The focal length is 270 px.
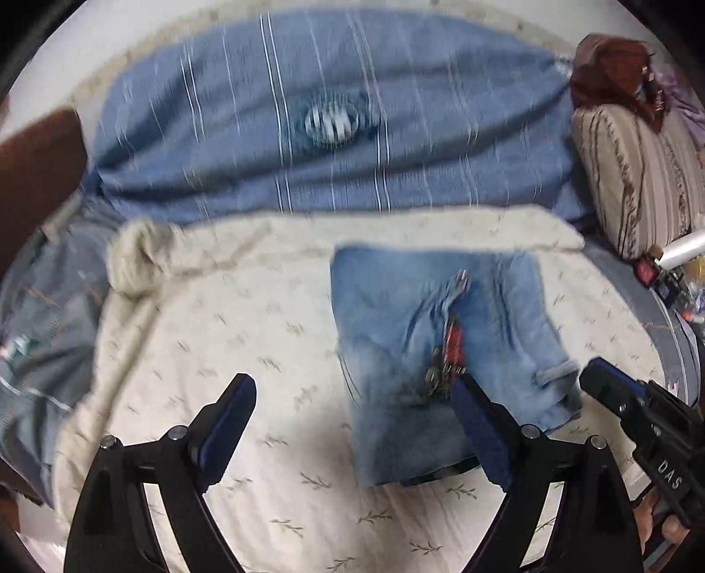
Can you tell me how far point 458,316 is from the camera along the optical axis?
214 mm

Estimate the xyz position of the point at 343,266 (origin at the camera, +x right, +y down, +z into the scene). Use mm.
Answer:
(-8, -36, 259)

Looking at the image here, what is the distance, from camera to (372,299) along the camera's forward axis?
0.763ft

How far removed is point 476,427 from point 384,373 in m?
0.11

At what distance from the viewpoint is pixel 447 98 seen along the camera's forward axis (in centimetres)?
36.7

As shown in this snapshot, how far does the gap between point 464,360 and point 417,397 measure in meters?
0.05

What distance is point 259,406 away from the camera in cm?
22.8

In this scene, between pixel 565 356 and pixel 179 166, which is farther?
pixel 179 166

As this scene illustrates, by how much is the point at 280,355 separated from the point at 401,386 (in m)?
0.13

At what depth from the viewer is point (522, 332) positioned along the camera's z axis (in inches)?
8.49

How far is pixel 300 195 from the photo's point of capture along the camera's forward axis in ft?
1.36

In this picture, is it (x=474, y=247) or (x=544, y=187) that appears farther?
(x=544, y=187)

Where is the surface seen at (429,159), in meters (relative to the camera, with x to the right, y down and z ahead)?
(0.133, -0.245, 0.402)

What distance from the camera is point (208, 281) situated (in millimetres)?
363

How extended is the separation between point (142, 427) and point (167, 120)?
1.682 feet

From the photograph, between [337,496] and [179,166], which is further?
[179,166]

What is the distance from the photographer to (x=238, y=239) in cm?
41.1
